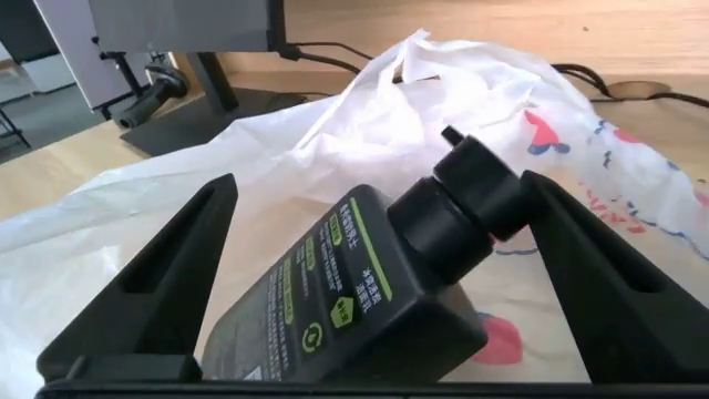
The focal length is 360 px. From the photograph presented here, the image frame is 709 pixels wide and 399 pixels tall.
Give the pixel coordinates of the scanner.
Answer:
(150,94)

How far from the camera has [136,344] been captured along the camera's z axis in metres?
0.064

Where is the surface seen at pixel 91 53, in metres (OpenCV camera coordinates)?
(-0.642, -0.355, 0.880)

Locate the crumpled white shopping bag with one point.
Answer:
(332, 133)

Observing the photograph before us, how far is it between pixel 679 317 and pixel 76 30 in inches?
44.73

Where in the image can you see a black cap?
(470,182)

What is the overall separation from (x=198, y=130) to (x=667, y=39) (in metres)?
0.493

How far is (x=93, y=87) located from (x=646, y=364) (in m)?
1.138

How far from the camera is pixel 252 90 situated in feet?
1.766

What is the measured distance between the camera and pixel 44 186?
465mm

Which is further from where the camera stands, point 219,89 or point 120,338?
point 219,89

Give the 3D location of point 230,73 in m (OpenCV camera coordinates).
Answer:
(-0.215, -0.220, 0.634)

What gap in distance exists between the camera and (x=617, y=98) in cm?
31.0

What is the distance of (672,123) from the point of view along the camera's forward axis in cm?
26.4

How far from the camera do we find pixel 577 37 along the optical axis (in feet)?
1.095

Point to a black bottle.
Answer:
(355, 289)

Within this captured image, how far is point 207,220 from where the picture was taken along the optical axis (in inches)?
3.92

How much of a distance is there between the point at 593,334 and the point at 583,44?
34.4cm

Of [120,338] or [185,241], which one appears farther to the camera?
[185,241]

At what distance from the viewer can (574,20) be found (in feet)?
1.079

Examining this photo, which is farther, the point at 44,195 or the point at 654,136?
the point at 44,195
